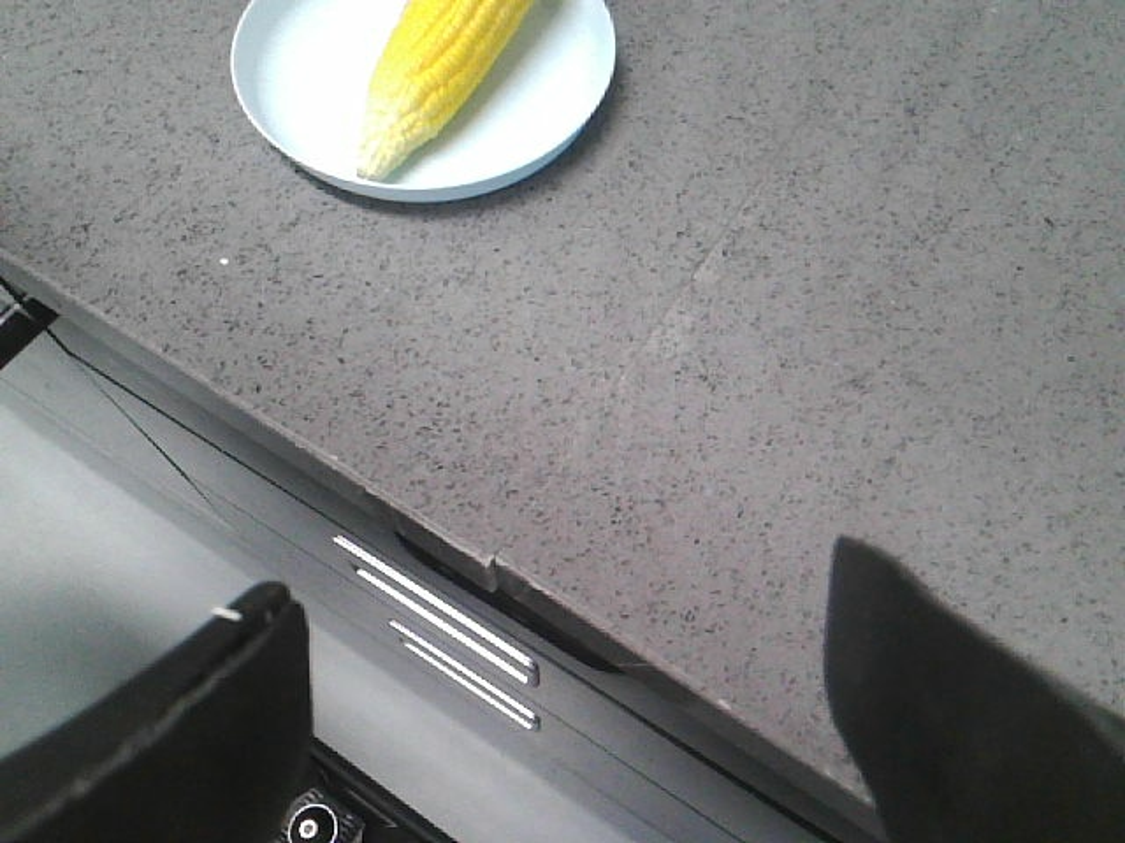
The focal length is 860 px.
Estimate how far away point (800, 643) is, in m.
0.309
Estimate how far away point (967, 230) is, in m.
0.398
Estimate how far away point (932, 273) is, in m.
0.387
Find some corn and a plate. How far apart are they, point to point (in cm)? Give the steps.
Corn: at (443, 48), depth ≈ 39.0 cm
Plate: at (303, 53), depth ≈ 43.7 cm
Gap across the image ≈ 7.8 cm
Depth gap = 43.7 − 39.0 = 4.7 cm
Total distance = √(gap across the image² + depth gap²) = √(7.8² + 4.7²) = 9.1 cm
